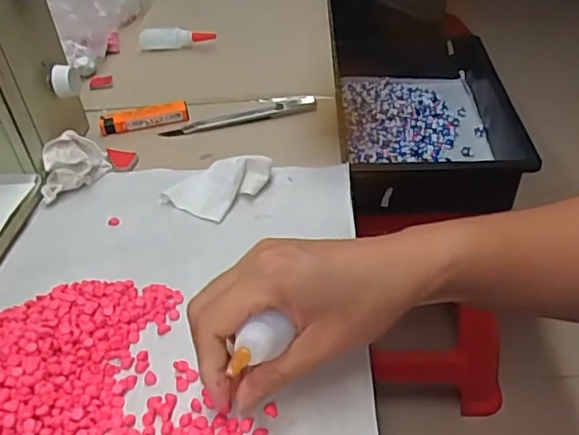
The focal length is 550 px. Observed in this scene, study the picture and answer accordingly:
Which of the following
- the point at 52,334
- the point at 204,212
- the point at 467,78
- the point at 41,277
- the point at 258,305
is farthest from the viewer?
the point at 467,78

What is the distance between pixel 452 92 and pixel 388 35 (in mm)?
181

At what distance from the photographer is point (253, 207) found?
400 millimetres

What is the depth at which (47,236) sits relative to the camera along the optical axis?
394 millimetres

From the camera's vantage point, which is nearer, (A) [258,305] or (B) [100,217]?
(A) [258,305]

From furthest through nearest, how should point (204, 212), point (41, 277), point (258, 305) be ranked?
point (204, 212) > point (41, 277) > point (258, 305)

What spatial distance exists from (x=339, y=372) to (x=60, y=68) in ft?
1.10

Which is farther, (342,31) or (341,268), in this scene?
(342,31)

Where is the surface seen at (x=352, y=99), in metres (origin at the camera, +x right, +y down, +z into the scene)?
(0.116, -0.217, 1.017)

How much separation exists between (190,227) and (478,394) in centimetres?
82.7

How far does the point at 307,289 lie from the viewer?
241 mm

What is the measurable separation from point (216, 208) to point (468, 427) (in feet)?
2.79

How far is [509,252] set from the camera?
0.939 feet

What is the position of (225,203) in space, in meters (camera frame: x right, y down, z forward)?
(-0.046, -0.010, 0.397)

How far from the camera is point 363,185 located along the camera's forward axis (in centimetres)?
73.0

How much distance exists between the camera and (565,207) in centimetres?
31.3

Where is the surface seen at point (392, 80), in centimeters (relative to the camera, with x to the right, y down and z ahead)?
(19.8, -26.2, 105.7)

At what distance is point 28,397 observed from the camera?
269 millimetres

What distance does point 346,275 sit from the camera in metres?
0.25

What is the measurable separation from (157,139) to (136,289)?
20.0cm

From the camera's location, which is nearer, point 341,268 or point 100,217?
point 341,268

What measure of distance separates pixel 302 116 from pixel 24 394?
329mm

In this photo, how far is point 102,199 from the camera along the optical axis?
42.7cm
